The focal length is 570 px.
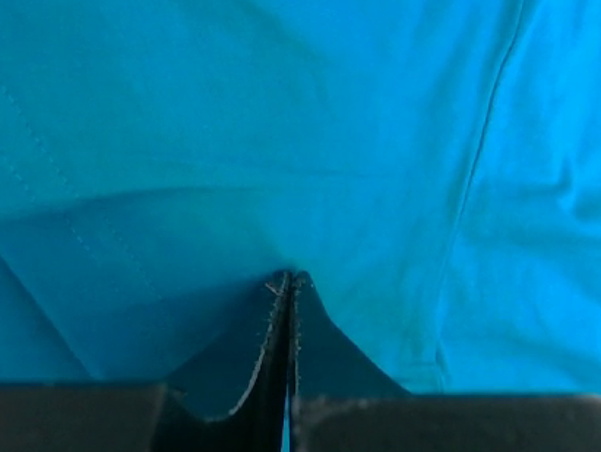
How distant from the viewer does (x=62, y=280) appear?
0.13 metres

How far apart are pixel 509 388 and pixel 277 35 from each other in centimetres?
14.2

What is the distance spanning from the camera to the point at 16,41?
0.12 metres

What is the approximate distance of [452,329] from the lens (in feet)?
0.60

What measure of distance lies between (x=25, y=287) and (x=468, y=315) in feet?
0.42

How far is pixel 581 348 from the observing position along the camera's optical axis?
198mm

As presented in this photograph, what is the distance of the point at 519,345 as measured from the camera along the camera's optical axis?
0.630 feet

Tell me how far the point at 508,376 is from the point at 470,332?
2.5cm

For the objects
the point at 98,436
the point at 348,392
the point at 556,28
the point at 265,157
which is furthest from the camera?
the point at 556,28

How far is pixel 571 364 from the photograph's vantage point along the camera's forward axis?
20.0 centimetres

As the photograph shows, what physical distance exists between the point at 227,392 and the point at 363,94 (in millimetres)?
96

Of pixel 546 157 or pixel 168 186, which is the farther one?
pixel 546 157

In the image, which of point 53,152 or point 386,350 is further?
point 386,350

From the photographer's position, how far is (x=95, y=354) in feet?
0.45

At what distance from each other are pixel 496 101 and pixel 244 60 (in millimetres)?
77

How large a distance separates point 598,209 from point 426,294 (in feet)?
0.22

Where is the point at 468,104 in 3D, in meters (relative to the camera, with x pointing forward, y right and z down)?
(0.163, 0.049, -0.035)

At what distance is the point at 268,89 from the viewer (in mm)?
139

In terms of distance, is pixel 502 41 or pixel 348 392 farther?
pixel 502 41

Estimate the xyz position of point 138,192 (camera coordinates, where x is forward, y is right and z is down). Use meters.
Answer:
(0.135, -0.038, -0.008)

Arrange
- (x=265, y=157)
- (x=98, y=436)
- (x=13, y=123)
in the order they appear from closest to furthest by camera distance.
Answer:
1. (x=98, y=436)
2. (x=13, y=123)
3. (x=265, y=157)

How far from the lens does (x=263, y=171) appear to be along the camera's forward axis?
143mm

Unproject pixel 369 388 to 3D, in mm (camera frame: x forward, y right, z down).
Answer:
(79, 10, 23)
